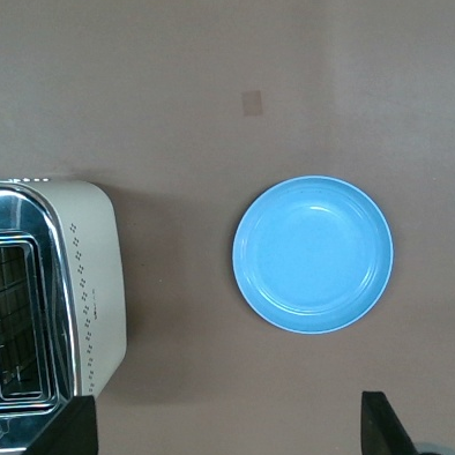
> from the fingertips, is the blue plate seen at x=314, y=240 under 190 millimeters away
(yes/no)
No
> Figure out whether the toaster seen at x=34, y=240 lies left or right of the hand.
Left
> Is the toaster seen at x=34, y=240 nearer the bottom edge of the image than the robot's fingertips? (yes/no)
No
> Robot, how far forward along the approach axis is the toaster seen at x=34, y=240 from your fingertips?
About 22.1 centimeters
